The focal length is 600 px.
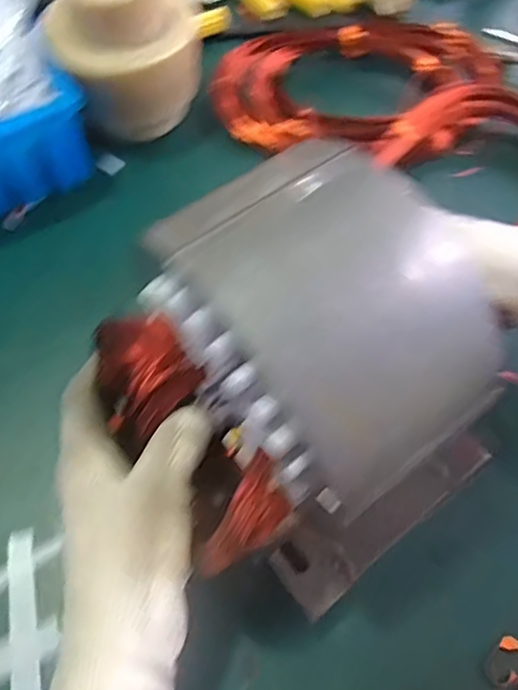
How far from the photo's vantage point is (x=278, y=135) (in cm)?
48.3

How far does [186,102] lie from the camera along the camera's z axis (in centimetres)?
47.9

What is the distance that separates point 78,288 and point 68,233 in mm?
44

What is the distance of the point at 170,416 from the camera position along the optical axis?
0.288 meters

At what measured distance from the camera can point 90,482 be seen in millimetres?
272

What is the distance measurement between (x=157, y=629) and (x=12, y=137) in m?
0.320

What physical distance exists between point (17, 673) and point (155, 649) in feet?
0.395

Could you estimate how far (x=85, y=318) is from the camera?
0.472 metres

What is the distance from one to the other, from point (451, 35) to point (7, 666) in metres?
0.579

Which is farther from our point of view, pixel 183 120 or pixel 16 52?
pixel 183 120

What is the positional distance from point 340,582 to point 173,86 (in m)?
0.373

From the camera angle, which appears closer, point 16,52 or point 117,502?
point 117,502

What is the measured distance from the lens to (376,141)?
19.23 inches

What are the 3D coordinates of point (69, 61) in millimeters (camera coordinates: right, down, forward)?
(-135, -202, 411)

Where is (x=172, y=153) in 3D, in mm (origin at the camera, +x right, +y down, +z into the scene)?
(-74, -165, 500)

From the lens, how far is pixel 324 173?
0.238 metres

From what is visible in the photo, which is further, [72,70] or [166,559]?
[72,70]

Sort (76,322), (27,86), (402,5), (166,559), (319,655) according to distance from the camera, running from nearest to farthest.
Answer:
1. (166,559)
2. (319,655)
3. (27,86)
4. (76,322)
5. (402,5)

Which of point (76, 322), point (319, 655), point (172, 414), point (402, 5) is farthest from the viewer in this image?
point (402, 5)

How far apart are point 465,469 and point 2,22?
0.432 meters

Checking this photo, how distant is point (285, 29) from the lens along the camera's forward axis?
566 millimetres

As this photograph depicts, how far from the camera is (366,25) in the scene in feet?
1.784

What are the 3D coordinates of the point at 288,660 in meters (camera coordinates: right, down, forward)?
(0.015, 0.161, 0.328)
